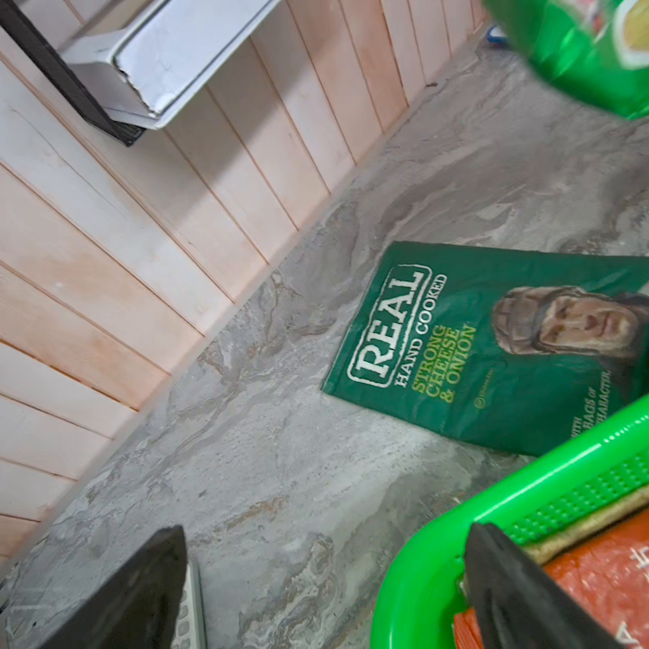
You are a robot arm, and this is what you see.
Someone sharing the camera's viewpoint is told to glance toward the dark green bag seen at (498, 348). With 12 o'clock straight ahead, should they glance nearer 9 o'clock or 3 o'clock?
3 o'clock.
Which side of the frame, left or right, holds the dark green bag seen at (498, 348)?
Right.
